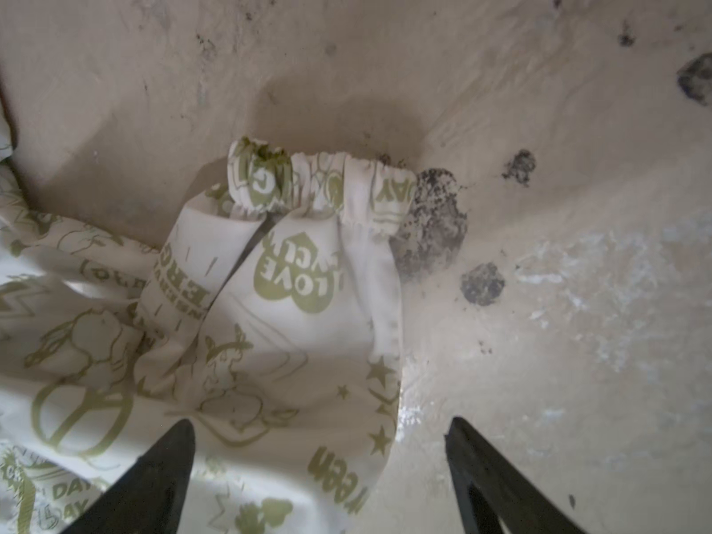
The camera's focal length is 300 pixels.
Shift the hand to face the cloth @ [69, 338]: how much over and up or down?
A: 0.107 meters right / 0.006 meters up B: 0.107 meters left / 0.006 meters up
B: 0.107 meters left / 0.006 meters up
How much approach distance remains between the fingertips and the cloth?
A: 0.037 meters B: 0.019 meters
A: 0.037 meters
